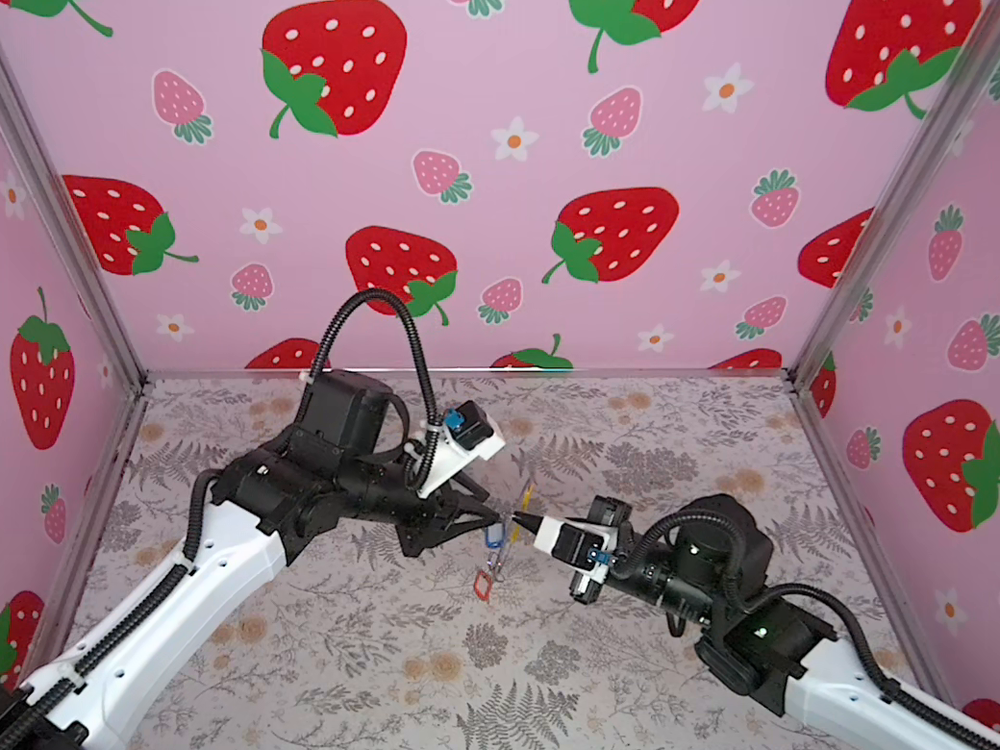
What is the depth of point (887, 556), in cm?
106.5
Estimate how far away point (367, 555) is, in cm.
101.6
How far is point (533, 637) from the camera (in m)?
0.93
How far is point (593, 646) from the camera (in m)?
0.93
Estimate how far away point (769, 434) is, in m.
1.16
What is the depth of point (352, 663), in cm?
91.1
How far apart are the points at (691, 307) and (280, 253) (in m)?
0.68
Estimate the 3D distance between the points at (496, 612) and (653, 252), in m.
0.60
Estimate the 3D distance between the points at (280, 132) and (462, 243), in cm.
30.8
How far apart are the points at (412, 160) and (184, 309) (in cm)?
46.6
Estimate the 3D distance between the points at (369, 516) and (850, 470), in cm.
91.2
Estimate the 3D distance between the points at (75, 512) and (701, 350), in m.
1.08
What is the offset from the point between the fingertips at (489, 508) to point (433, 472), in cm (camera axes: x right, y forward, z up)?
-5.8, -11.0, 4.1
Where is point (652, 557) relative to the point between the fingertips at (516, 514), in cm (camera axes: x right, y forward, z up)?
11.2, -7.9, -3.0
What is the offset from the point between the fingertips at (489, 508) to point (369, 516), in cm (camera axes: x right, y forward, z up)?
-11.5, -8.4, 0.0
